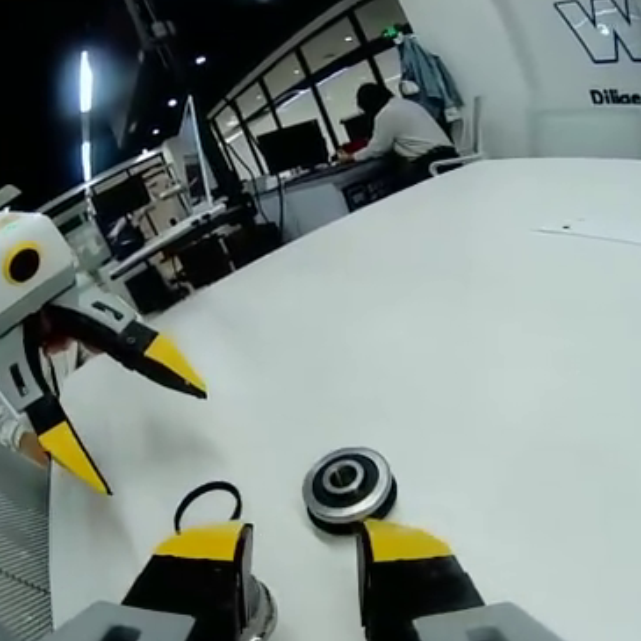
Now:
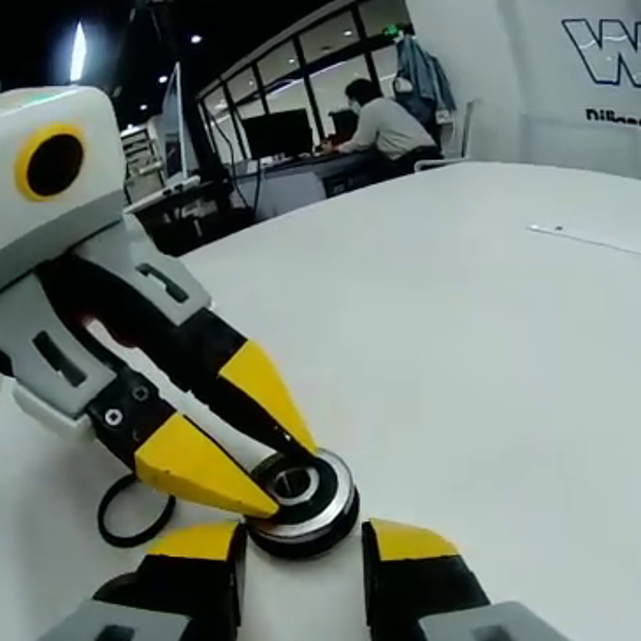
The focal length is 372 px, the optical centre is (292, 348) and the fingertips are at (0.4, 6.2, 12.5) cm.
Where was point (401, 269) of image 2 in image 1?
[419, 285]
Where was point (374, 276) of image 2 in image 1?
[396, 294]
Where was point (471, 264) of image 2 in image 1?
[483, 273]
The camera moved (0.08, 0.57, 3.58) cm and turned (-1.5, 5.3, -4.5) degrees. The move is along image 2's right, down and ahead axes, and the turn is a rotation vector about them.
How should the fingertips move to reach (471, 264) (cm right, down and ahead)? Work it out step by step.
In image 1: (483, 273)
Lens distortion: too large to triangulate
Depth ~ 29.1 cm
Right of the camera ~ 15.6 cm
Down from the camera ~ -7.4 cm
From the fingertips = (right, down, depth) - fingertips = (15.6, -7.4, 29.1) - (0.4, 6.2, 12.5) = (15.2, -13.6, 16.6) cm
If I closed now, would that point be between the fingertips? no
